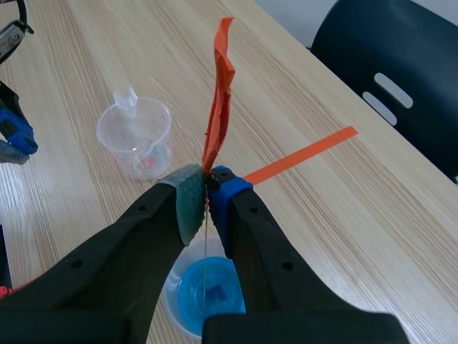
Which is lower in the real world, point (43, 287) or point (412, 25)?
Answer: point (412, 25)
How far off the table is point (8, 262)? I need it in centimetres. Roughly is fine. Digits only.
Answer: 0
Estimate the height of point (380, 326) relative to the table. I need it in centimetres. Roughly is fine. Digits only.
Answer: 31
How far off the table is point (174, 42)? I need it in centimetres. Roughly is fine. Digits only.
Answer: 0
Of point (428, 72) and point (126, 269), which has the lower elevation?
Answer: point (428, 72)
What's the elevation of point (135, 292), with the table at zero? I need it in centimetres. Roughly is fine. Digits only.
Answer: 28
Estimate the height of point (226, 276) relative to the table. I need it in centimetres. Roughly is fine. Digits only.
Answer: 3
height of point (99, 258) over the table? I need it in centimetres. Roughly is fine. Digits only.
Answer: 29
